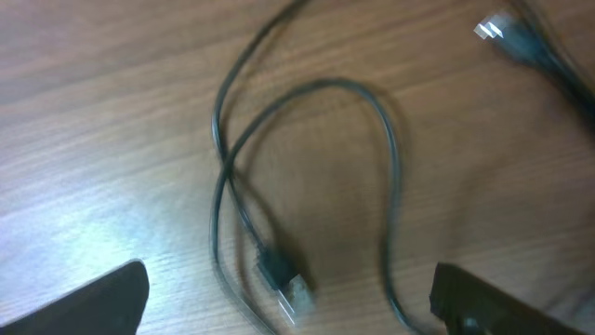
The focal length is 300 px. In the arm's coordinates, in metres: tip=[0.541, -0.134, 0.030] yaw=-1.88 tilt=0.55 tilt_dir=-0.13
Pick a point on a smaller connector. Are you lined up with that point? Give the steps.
Smaller connector: at (284, 278)
Spot straight below the gripper: (303, 257)
Error right in the picture: about -0.008 m
Error up in the picture: about -0.008 m
Picture right, in the arm's axes = (cos(yaw), sin(yaw)) = (cos(-1.88), sin(-1.88)) = (-0.304, -0.953)
Picture up, in the arm's axes = (-sin(yaw), cos(yaw)) = (0.953, -0.304)
Move = error right * picture right + error up * picture up = -0.008 * (-0.304, -0.953) + (-0.008) * (0.953, -0.304) = (-0.005, 0.010) m
Target = tip + move = (0.541, -0.134) + (-0.005, 0.010) = (0.536, -0.124) m
Distance to move = sqrt((-0.005)^2 + 0.010^2) = 0.011 m
Lined up (within 0.02 m)? 0.011 < 0.02, so yes
